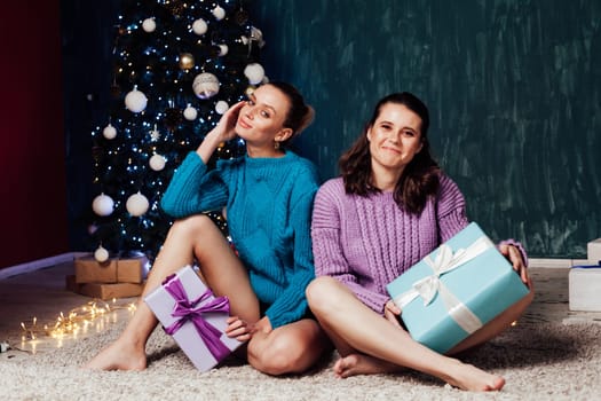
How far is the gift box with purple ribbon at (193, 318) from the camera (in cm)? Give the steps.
Edges: (165, 279), (230, 354)
Actual size ≈ 28.0 cm
Size in the image = √((230 − 165)² + (354 − 279)²) = 99 px
Focal length ≈ 840 px
Depth = focal length × actual size / size in the image = 840 × 28.0 / 99 = 237.6 cm
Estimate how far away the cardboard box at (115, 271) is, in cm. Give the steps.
Edges: (74, 270), (148, 270)
Actual size ≈ 35.8 cm
Size in the image = 148 − 74 = 74 px
Depth = focal length × actual size / size in the image = 840 × 35.8 / 74 = 406.4 cm
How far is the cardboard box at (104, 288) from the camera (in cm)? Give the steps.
Edges: (66, 284), (141, 293)
Actual size ≈ 36.2 cm
Size in the image = √((141 − 66)² + (293 − 284)²) = 76 px
Depth = focal length × actual size / size in the image = 840 × 36.2 / 76 = 400.1 cm
